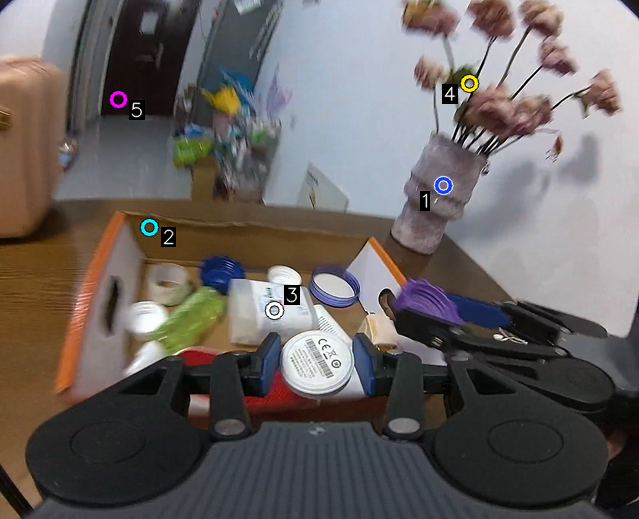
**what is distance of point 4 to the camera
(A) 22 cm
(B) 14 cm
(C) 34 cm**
(C)

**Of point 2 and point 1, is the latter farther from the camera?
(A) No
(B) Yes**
(B)

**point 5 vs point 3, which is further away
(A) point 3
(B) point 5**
(B)

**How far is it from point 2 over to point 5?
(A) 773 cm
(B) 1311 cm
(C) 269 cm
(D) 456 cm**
(D)

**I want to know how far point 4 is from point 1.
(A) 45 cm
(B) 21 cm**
(B)

